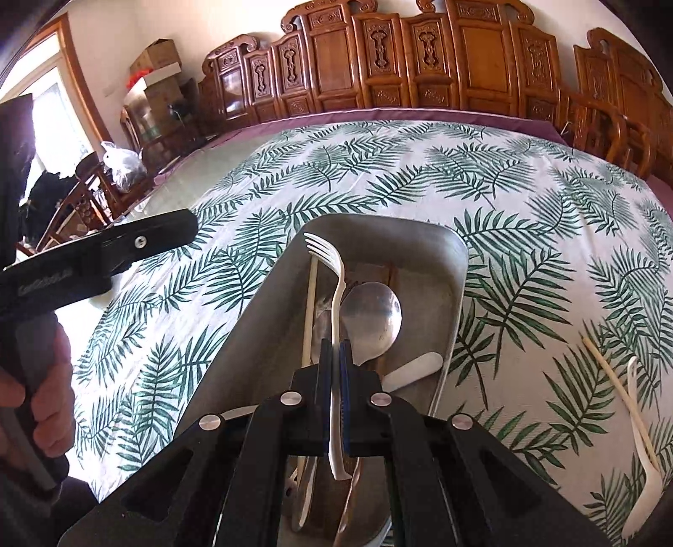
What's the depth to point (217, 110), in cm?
132.7 cm
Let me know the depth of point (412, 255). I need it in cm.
19.1 cm
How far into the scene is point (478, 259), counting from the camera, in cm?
20.0 cm
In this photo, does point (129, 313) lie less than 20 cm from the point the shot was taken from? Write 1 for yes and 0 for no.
0
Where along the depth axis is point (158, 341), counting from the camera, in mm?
227 mm
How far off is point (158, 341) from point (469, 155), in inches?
19.0 in
